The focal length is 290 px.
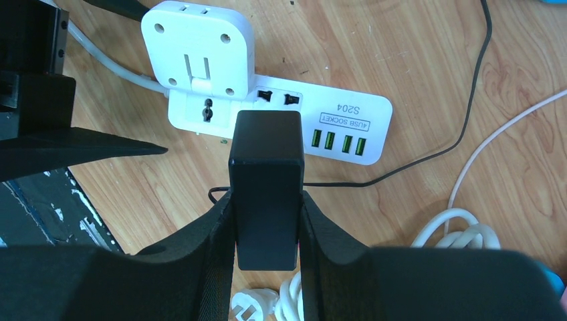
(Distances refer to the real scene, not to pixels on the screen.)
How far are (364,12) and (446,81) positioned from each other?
79 millimetres

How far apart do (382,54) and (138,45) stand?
195mm

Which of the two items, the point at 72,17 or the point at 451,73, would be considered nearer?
the point at 451,73

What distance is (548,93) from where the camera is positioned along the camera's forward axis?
20.2 centimetres

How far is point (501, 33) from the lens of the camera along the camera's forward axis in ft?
0.65

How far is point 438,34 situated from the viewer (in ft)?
0.66

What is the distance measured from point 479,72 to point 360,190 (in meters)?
0.12

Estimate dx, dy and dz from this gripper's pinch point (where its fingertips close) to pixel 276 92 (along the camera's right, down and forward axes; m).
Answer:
(0.003, -0.065, 0.051)

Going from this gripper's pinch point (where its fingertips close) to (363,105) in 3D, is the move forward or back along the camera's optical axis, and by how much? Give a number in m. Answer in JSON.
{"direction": "forward", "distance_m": 0.044}

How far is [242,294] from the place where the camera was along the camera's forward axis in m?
0.26

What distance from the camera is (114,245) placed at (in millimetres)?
291

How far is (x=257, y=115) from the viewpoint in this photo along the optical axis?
0.14m

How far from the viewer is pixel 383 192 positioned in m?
0.24

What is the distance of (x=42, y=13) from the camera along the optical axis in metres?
0.19

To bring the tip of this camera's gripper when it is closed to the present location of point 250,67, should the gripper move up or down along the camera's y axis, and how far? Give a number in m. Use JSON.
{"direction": "up", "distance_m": 0.076}

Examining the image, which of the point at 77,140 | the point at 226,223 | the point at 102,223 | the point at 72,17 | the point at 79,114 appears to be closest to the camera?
the point at 226,223

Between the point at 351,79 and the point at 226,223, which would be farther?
the point at 351,79

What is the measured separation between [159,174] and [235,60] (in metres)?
0.14

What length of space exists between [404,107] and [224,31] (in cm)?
14.2

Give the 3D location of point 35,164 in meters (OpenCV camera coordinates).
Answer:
(-0.149, 0.004, 0.173)

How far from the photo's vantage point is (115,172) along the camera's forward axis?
0.27 meters

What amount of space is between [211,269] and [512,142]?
0.24 metres

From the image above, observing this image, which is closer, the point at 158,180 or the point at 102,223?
the point at 158,180

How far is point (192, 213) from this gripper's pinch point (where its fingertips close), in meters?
0.14

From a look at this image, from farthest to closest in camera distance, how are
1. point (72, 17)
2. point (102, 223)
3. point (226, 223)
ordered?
1. point (102, 223)
2. point (72, 17)
3. point (226, 223)

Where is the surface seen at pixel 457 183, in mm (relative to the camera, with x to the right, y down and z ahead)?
(139, 19, 225)

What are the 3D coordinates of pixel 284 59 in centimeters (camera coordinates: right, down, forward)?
(0.3, -7.7, 22.2)
